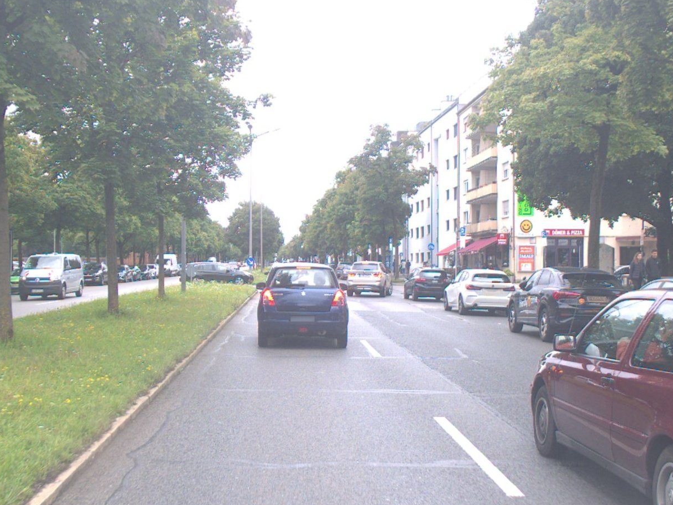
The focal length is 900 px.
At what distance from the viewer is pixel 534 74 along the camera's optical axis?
24.1 m

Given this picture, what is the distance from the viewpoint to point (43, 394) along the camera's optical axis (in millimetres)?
8489

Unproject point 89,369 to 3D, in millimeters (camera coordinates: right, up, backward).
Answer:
(-2904, -1308, -10454)

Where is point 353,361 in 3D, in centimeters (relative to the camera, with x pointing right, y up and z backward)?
(27, -166, -1440)

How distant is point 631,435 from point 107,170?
13.6 metres

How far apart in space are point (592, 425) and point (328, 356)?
9.00m

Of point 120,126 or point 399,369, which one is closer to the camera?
point 399,369

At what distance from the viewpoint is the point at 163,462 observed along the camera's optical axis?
678cm

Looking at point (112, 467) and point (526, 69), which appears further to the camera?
point (526, 69)

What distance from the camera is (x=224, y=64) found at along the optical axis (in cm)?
1943

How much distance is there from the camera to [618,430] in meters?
5.89

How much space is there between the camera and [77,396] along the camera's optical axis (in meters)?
8.47

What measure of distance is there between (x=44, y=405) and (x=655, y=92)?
16400 mm

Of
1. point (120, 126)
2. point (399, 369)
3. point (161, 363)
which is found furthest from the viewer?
point (120, 126)

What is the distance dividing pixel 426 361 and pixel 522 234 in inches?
2062

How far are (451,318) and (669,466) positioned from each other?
73.0 feet

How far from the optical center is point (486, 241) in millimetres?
70940

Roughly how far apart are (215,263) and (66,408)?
48.9 m

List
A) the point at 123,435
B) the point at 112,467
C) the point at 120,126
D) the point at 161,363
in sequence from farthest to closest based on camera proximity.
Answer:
the point at 120,126 → the point at 161,363 → the point at 123,435 → the point at 112,467

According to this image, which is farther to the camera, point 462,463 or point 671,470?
point 462,463

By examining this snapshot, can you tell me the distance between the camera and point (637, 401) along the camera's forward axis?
5514 mm

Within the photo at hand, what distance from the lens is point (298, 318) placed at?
1565cm

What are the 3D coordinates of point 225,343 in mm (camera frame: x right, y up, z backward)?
(-2147, -1668, -17311)
